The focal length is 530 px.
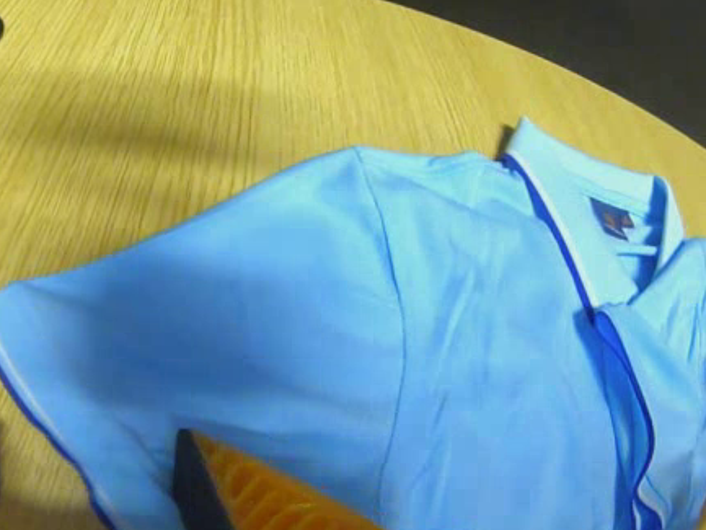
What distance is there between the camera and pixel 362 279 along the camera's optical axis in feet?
0.61

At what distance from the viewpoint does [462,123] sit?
0.880ft

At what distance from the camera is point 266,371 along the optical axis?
159 millimetres

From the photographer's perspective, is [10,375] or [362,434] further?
[362,434]

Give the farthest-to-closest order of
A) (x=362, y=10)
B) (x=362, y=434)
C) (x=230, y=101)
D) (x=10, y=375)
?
(x=362, y=10)
(x=230, y=101)
(x=362, y=434)
(x=10, y=375)

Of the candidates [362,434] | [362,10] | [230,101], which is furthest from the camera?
[362,10]

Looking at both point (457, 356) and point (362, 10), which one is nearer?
point (457, 356)

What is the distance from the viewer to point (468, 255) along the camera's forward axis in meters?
0.21

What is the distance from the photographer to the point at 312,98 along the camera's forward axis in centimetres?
23.3

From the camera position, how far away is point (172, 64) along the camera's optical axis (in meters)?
0.22

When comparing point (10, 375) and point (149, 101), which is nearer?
point (10, 375)

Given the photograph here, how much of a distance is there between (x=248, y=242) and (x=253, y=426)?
0.223 ft

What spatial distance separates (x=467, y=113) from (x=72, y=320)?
0.23 m

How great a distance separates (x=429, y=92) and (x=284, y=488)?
0.755ft

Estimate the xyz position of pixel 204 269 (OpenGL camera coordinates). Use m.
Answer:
(-0.048, -0.002, -0.163)

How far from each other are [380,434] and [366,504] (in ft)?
0.09

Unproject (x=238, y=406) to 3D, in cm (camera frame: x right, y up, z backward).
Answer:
(-3.2, -4.9, -15.2)

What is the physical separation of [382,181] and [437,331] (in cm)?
6.9

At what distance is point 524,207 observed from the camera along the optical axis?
0.792 feet

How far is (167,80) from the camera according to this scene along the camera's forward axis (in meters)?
0.21

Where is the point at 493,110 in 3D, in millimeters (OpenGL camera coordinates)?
(90, 94, -289)

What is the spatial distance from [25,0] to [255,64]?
0.451ft

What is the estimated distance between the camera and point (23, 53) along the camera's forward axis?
19.0cm
